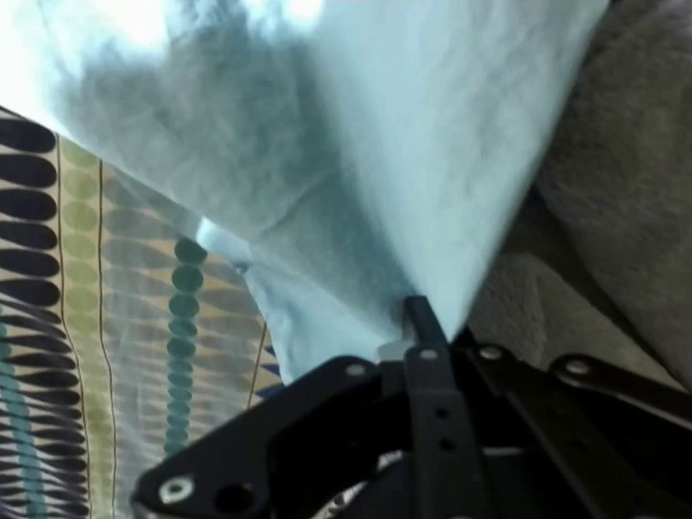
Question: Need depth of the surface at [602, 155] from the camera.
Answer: Around 20.4 centimeters.

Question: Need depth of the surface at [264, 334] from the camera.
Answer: Around 32.9 centimeters.

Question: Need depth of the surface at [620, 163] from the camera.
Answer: Around 20.5 centimeters.

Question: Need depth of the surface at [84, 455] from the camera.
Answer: Around 43.2 centimeters.

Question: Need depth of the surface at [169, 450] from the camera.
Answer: Around 42.3 centimeters.

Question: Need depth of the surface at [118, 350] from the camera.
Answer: Around 34.6 centimeters.

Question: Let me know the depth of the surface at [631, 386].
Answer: Its depth is about 11.3 centimeters.

